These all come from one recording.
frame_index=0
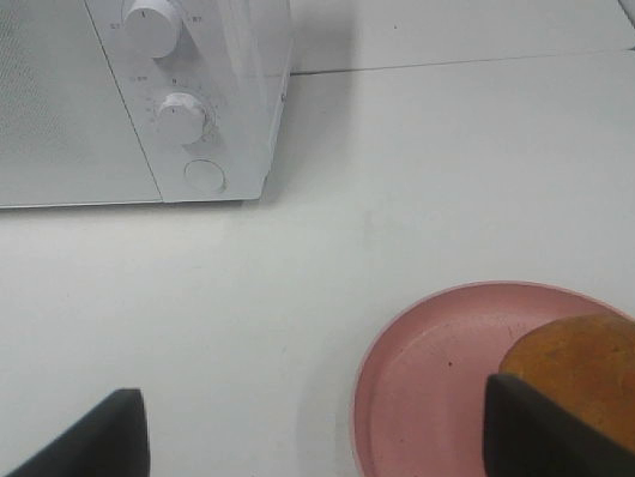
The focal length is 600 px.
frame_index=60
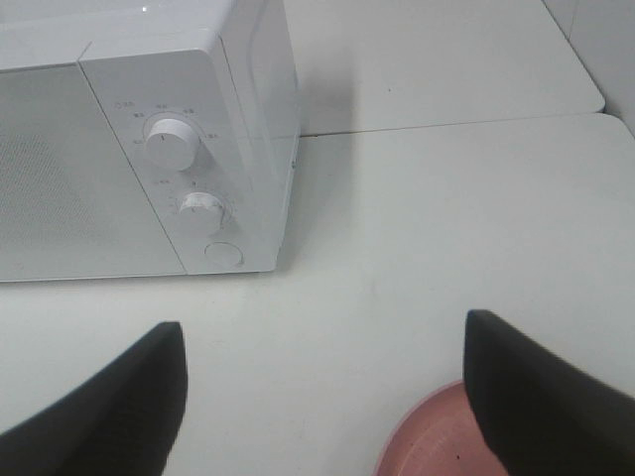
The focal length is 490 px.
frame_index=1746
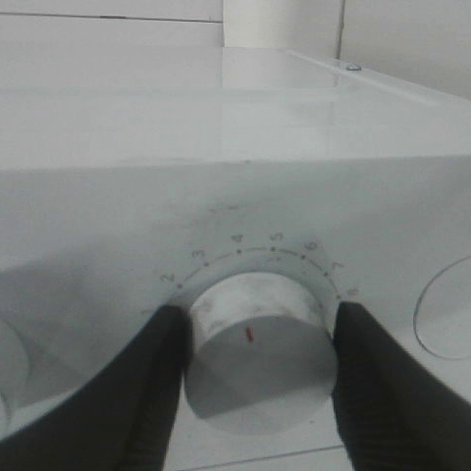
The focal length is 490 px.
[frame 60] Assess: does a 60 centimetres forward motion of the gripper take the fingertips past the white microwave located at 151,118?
yes
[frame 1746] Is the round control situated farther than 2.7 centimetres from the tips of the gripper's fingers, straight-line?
no
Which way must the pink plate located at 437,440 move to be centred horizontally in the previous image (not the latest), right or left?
left
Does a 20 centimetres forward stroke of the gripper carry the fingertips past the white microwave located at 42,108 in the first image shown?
no
